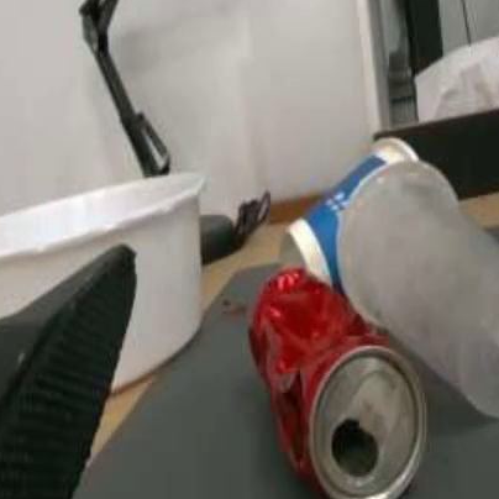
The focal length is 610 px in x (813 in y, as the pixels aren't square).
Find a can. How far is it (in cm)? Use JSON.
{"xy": [343, 393], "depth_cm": 25.0}
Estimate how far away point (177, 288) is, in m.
0.442
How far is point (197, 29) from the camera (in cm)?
85.7
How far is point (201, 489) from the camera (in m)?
0.291
